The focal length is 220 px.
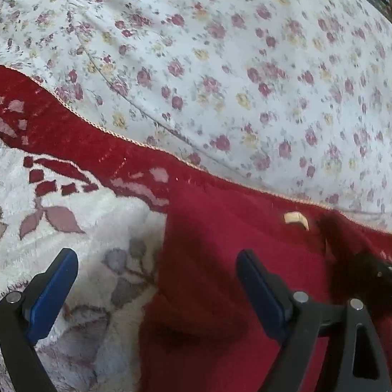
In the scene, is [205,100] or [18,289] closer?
[18,289]

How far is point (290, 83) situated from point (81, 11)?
0.416m

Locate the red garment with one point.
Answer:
(231,272)

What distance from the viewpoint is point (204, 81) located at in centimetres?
32.1

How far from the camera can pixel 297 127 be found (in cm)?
34.1

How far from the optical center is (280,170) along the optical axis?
0.364m

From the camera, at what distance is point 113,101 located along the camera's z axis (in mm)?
318

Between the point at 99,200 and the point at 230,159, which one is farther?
the point at 230,159

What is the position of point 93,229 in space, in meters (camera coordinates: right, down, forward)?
(-0.100, 0.034, 0.199)

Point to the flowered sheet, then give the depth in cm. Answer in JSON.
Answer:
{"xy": [231, 57], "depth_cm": 31.8}

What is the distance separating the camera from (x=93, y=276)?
0.157 metres

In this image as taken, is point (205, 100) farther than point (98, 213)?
Yes

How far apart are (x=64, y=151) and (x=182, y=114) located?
189 mm

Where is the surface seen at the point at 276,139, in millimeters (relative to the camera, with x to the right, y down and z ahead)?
(139, -93, 346)

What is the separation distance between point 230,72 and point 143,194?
0.812ft

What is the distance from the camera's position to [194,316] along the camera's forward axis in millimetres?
135

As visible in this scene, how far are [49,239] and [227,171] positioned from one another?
286 mm

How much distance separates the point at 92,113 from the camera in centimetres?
32.4

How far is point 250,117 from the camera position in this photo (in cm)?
33.5
